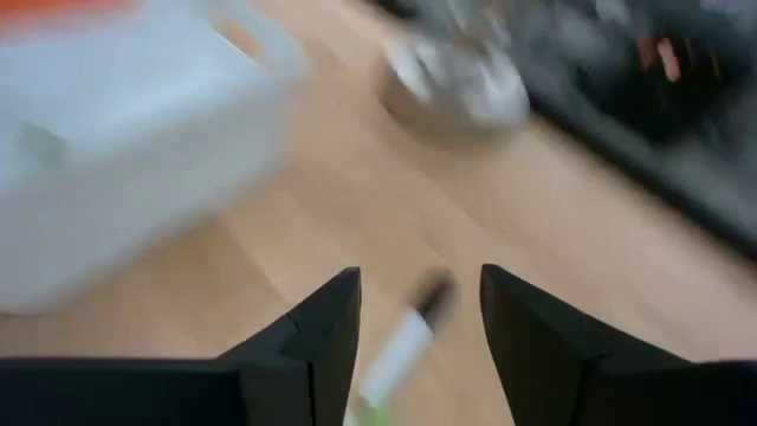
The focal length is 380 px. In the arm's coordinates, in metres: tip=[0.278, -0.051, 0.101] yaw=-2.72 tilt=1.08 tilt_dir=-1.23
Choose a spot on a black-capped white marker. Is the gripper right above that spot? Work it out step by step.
Black-capped white marker: at (407, 337)
Spot straight below the gripper: (365, 394)
Error right in the picture ~ 0.023 m
Error up in the picture ~ 0.031 m
Picture right, in the arm's axes = (cos(yaw), sin(yaw)) = (cos(-2.72), sin(-2.72)) = (-0.912, -0.409)
Picture up, in the arm's axes = (-sin(yaw), cos(yaw)) = (0.409, -0.912)
Move = error right * picture right + error up * picture up = 0.023 * (-0.912, -0.409) + 0.031 * (0.409, -0.912) = (-0.008, -0.038) m
Target = tip + move = (0.278, -0.051) + (-0.008, -0.038) = (0.270, -0.089) m
Distance to move = sqrt((-0.008)**2 + (-0.038)**2) = 0.039 m
Lined up (within 0.02 m)? 0.039 >= 0.02, so no
